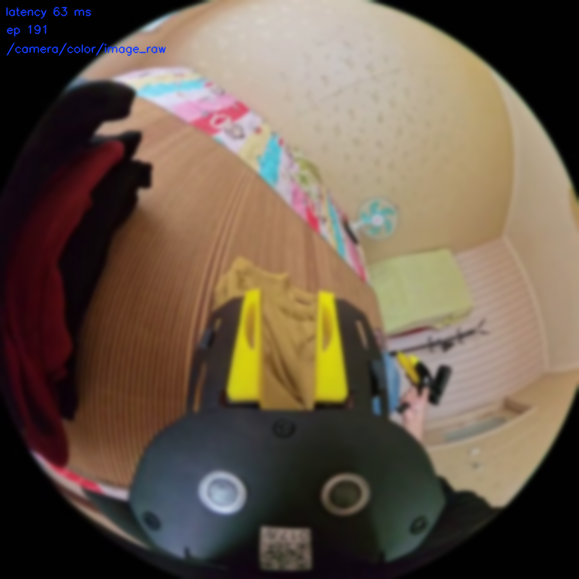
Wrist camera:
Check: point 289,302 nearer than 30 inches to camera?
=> yes
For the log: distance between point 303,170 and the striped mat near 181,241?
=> 40.2 inches
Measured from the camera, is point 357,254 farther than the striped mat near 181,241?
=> yes
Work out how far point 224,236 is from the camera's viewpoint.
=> 14.0 inches
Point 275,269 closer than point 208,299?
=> no
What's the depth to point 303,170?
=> 36.9 inches
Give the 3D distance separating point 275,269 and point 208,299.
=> 9.0 inches
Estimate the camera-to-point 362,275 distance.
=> 50.1 inches
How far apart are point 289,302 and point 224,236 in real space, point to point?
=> 9.2 inches
